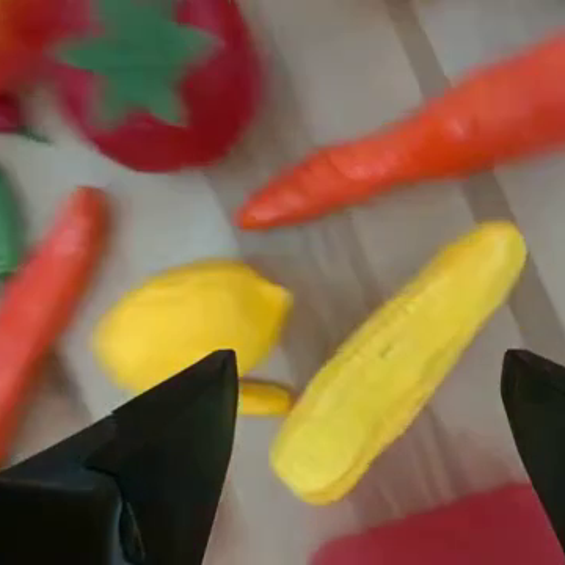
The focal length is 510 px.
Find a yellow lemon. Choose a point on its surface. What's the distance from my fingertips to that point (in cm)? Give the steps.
Where the fingertips would meet: pixel (370, 376), depth ≈ 11.0 cm
Yellow lemon: pixel (209, 306), depth ≈ 16.7 cm
Ahead = object depth − fingertip depth = 16.7 − 11.0 = 5.7 cm
Right of the fingertips ≈ -4.7 cm
Down from the fingertips ≈ -1.3 cm
Straight-line distance = √(ahead² + right² + down²) = √(5.7² + (-4.7)² + (-1.3)²) = 7.5 cm
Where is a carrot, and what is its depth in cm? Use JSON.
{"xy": [564, 91], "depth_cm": 15.3}
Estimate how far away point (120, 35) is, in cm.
13.9
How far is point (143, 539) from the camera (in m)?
0.064
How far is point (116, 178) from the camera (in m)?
0.206
